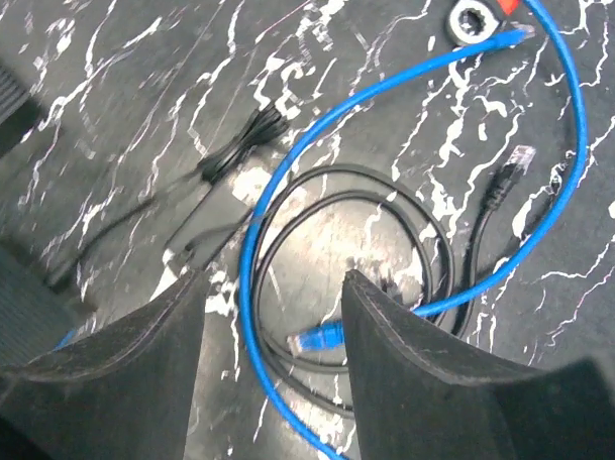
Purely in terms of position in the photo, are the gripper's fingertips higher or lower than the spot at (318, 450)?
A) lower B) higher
B
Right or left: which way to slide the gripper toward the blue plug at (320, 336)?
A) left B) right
B
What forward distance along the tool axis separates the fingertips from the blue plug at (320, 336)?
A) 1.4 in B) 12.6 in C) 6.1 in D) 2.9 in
A
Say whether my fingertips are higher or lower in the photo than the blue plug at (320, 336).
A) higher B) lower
A
